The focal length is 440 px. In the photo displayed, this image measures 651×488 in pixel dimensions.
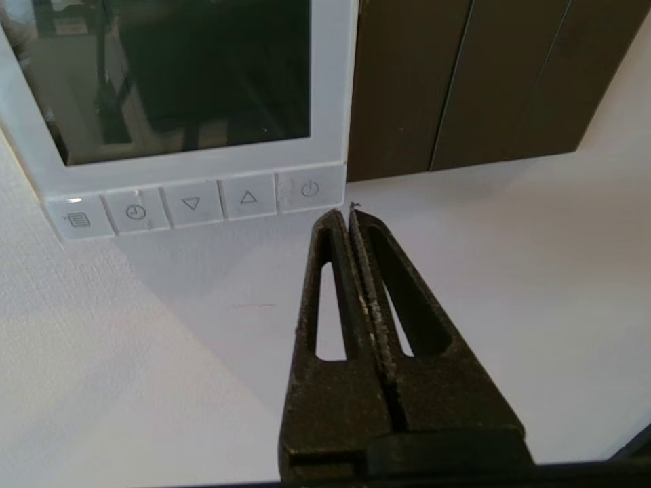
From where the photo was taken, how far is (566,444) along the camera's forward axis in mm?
424

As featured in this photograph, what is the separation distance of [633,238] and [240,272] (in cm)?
19.1

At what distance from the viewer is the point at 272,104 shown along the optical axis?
11.6cm

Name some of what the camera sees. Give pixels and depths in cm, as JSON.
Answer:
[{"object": "power button", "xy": [309, 189], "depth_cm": 13.7}, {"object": "dark-brown square panel", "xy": [459, 82], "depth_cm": 13.2}, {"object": "buttons", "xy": [192, 204], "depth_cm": 13.0}]

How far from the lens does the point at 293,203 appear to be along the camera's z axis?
0.458ft

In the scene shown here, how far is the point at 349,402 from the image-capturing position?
0.08 meters

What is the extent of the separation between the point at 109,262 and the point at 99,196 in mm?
48

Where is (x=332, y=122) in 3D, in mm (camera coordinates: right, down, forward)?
(2, -34, 124)

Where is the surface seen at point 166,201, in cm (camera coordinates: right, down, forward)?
(-4.7, -1.3, 12.7)

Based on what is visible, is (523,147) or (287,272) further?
(287,272)

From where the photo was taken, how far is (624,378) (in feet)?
1.14

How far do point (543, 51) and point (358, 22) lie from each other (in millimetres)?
59

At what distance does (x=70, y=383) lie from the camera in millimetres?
199

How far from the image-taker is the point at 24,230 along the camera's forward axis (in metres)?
0.14

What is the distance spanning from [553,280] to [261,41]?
200mm

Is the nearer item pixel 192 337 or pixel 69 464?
pixel 192 337

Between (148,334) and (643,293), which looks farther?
(643,293)

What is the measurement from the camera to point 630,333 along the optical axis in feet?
0.97
